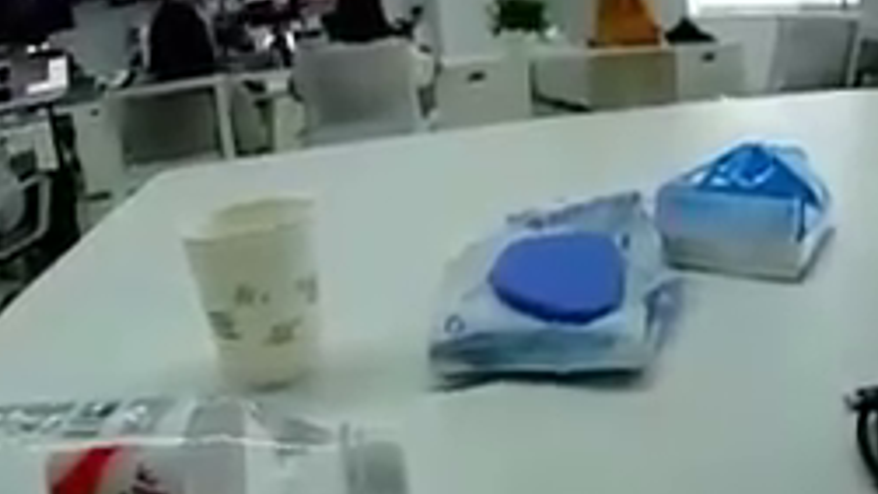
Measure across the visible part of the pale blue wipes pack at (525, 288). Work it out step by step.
Physical size ≈ 13.4 cm
Opposite edges: (442, 292), (676, 281)
Size in pixels = √((676 − 442)² + (292 − 281)²) = 234 px
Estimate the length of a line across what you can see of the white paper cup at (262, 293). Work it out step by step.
Physical size ≈ 5.7 cm
Opposite edges: (200, 297), (315, 290)
Size in pixels = √((315 − 200)² + (297 − 290)²) = 115 px
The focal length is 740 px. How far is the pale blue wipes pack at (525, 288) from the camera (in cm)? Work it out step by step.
Depth = focal length × physical size ÷ size in pixels = 740 × 13.4 ÷ 234 = 42.4 cm
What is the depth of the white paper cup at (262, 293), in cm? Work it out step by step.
Depth = focal length × physical size ÷ size in pixels = 740 × 5.7 ÷ 115 = 36.7 cm
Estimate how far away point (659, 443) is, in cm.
28.1
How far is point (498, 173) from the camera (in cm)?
82.6
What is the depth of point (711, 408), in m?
0.299
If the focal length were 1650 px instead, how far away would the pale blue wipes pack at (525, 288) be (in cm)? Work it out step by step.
Depth = focal length × physical size ÷ size in pixels = 1650 × 13.4 ÷ 234 = 94.5 cm
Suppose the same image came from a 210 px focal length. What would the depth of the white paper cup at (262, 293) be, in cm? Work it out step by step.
Depth = focal length × physical size ÷ size in pixels = 210 × 5.7 ÷ 115 = 10.4 cm
